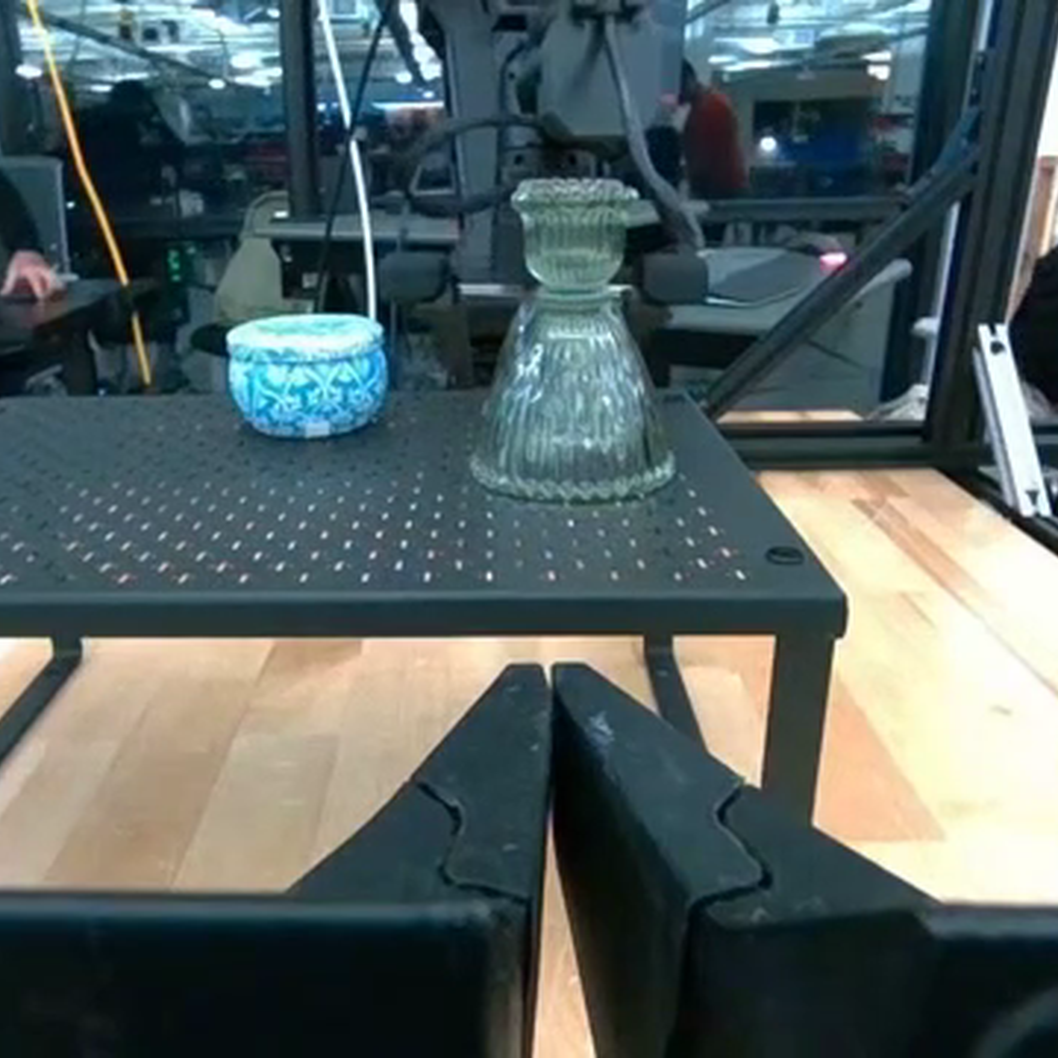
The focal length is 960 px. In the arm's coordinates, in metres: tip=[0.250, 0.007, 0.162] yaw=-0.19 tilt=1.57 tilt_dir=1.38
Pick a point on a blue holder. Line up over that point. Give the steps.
Blue holder: at (304, 374)
Going straight down, the gripper lands: below the image
Offset right in the image ~ -0.069 m
Offset up in the image ~ 0.274 m
Image right, in the arm's axes = (cos(yaw), sin(yaw)) = (cos(-0.19), sin(-0.19)) = (0.982, -0.189)
Image up, in the arm's axes = (-sin(yaw), cos(yaw)) = (0.189, 0.982)
Move = offset right * image right + offset up * image up = -0.069 * (0.982, -0.189) + 0.274 * (0.189, 0.982) = (-0.016, 0.282) m
New position = tip + move = (0.250, 0.007) + (-0.016, 0.282) = (0.234, 0.289) m
Distance to move = sqrt((-0.016)**2 + 0.282**2) = 0.282 m
Lined up to begin with (within 0.02 m)? 0.282 >= 0.02, so no
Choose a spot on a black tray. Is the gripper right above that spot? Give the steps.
Black tray: at (213, 530)
Going straight down, the gripper lands: below the image
Offset right in the image ~ -0.084 m
Offset up in the image ~ 0.177 m
Image right, in the arm's axes = (cos(yaw), sin(yaw)) = (cos(-0.19), sin(-0.19)) = (0.982, -0.189)
Image up, in the arm's axes = (-sin(yaw), cos(yaw)) = (0.189, 0.982)
Move = offset right * image right + offset up * image up = -0.084 * (0.982, -0.189) + 0.177 * (0.189, 0.982) = (-0.049, 0.190) m
New position = tip + move = (0.250, 0.007) + (-0.049, 0.190) = (0.201, 0.197) m
Distance to move = sqrt((-0.049)**2 + 0.190**2) = 0.196 m
Lined up (within 0.02 m)? 0.196 >= 0.02, so no
